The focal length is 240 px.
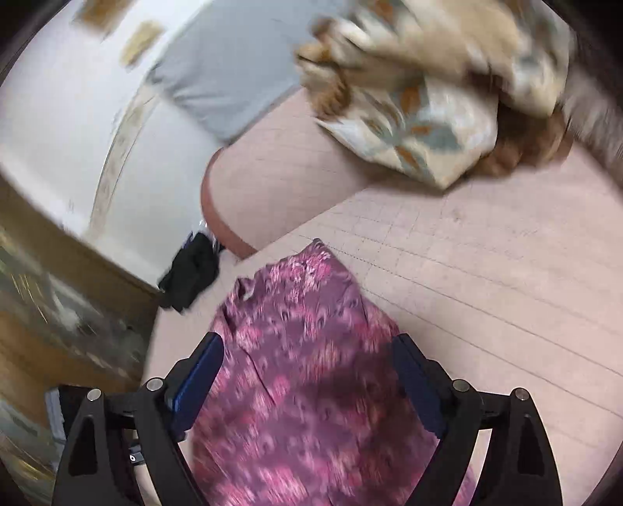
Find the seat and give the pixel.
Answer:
[487, 288]

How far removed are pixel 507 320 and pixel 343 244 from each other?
301 millimetres

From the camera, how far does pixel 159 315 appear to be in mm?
1001

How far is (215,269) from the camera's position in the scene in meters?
0.727

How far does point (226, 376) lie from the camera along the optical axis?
1.446ft

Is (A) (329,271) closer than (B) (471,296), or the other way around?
(B) (471,296)

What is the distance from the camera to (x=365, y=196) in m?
0.466

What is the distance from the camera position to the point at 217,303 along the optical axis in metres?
0.638

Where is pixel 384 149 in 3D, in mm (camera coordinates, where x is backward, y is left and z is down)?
(-372, -139, -216)

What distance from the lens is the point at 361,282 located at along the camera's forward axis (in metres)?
0.358

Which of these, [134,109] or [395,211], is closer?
[395,211]

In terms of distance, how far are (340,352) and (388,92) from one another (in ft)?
1.352

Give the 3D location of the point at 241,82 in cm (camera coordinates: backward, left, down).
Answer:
(-50.6, 17.3, -52.4)

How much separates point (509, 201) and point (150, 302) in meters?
1.568

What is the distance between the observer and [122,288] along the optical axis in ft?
3.612

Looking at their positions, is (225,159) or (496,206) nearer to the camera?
(496,206)

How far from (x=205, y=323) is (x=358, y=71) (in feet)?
2.254

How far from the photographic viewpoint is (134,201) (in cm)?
94.6
